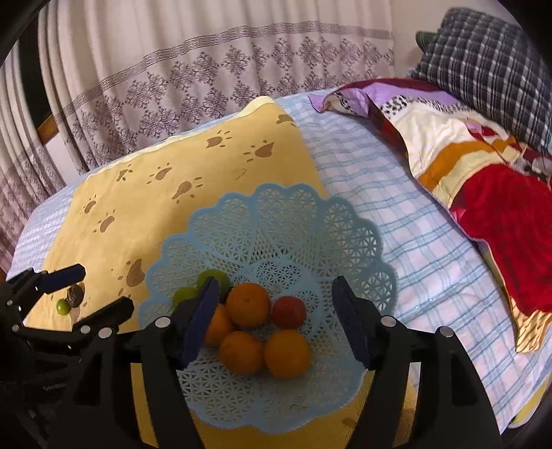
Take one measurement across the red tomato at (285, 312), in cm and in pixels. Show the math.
Actual size ≈ 2.9 cm
Endpoints: (270, 312), (306, 313)
Size in pixels = √((306 - 270)² + (313 - 312)²) = 36 px
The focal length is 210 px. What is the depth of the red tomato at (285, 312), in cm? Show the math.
Depth = focal length × actual size / size in pixels = 210 × 2.9 / 36 = 16.9 cm
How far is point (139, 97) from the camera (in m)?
0.645
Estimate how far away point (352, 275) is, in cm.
16.6
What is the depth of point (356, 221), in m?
0.166
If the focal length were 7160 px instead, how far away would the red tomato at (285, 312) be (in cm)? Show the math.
Depth = focal length × actual size / size in pixels = 7160 × 2.9 / 36 = 576.8 cm
